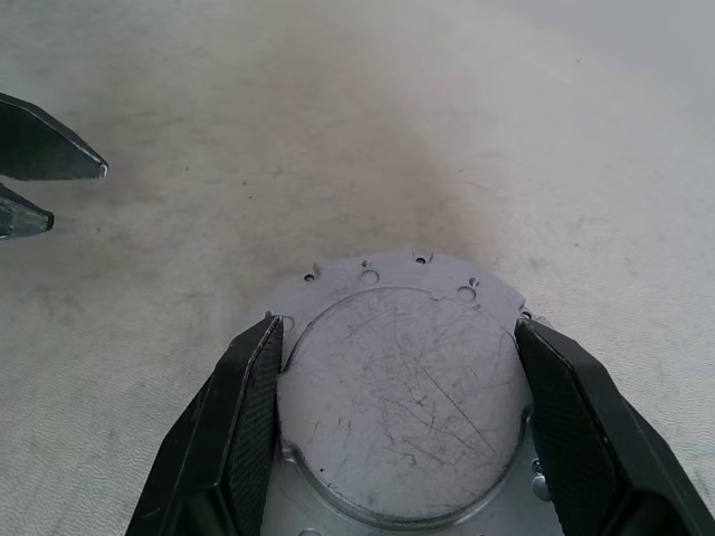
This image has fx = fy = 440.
The 3D distance between the spot at (55, 259) and the spot at (686, 449) comes to 0.164 m.
Judging by eye, the spot at (544, 377) is 0.085 m from the camera.
The camera is separated from the spot at (472, 442) by 0.083 m.
In camera coordinates, the spot at (680, 340) has a depth of 0.111 m.
